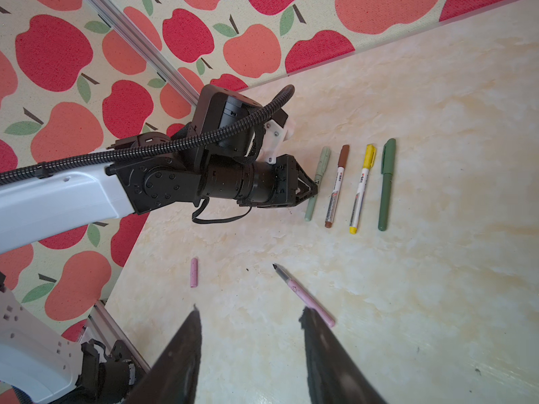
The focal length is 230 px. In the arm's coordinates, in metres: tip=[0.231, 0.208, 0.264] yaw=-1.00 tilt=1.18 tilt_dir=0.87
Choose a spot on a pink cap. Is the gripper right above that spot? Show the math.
Pink cap: at (193, 273)
Spot straight below the gripper: (376, 348)
Gap right in the image ≈ -0.320 m
Gap up in the image ≈ 0.137 m
Image right, in the arm's axes = (cos(yaw), sin(yaw)) = (cos(-1.00), sin(-1.00)) = (0.540, -0.841)
Image up, in the arm's axes = (-sin(yaw), cos(yaw)) = (0.841, 0.540)
Move = gap right * image right + gap up * image up = -0.320 * (0.540, -0.841) + 0.137 * (0.841, 0.540) = (-0.058, 0.343) m
New position = tip + move = (0.231, 0.208) + (-0.058, 0.343) = (0.173, 0.551) m
Length of the move = sqrt((-0.058)^2 + 0.343^2) = 0.348 m
Lined up (within 0.02 m)? 0.348 >= 0.02, so no
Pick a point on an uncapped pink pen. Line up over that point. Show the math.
Uncapped pink pen: at (305, 299)
Spot straight below the gripper: (376, 348)
Gap right in the image ≈ -0.076 m
Gap up in the image ≈ 0.059 m
Image right, in the arm's axes = (cos(yaw), sin(yaw)) = (cos(-1.00), sin(-1.00)) = (0.540, -0.841)
Image up, in the arm's axes = (-sin(yaw), cos(yaw)) = (0.841, 0.540)
Move = gap right * image right + gap up * image up = -0.076 * (0.540, -0.841) + 0.059 * (0.841, 0.540) = (0.009, 0.096) m
New position = tip + move = (0.231, 0.208) + (0.009, 0.096) = (0.240, 0.304) m
Length of the move = sqrt(0.009^2 + 0.096^2) = 0.096 m
Lined up before moving (within 0.02 m)? 0.096 >= 0.02, so no
